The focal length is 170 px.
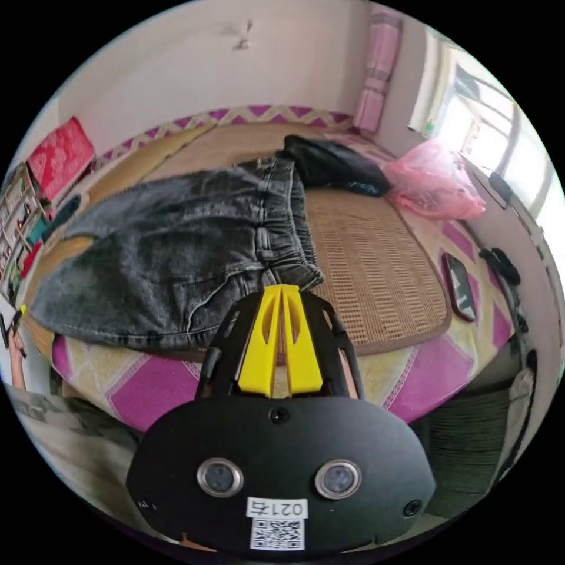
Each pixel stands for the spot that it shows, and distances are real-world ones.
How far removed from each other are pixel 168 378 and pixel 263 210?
31.1 cm

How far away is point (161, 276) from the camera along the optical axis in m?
0.234

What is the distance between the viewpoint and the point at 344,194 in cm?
39.4

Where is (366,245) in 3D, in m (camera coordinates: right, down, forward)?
(0.162, -0.084, 0.305)

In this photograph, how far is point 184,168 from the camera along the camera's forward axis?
46.2 cm

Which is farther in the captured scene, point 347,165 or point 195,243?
point 347,165

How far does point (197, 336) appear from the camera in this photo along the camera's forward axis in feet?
0.654

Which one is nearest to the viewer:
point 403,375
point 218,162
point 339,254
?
point 403,375

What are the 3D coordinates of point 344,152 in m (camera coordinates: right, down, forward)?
(0.190, -0.432, 0.410)

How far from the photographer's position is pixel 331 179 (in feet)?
1.253

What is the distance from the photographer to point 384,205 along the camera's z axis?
1.286ft

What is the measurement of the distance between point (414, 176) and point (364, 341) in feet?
1.742

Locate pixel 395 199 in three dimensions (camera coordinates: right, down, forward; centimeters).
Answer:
(34.5, -27.4, 41.0)

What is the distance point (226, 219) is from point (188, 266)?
106 millimetres

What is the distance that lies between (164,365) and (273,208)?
0.315 m

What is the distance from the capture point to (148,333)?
0.620 feet

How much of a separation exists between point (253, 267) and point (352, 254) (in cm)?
18.1

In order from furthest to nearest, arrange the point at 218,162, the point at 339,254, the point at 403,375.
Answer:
1. the point at 218,162
2. the point at 339,254
3. the point at 403,375

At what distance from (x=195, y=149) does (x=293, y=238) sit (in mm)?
829

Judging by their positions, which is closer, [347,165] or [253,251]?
[253,251]

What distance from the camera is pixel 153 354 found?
0.189 meters

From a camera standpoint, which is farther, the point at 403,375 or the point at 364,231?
the point at 364,231

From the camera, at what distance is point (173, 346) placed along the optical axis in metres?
0.190
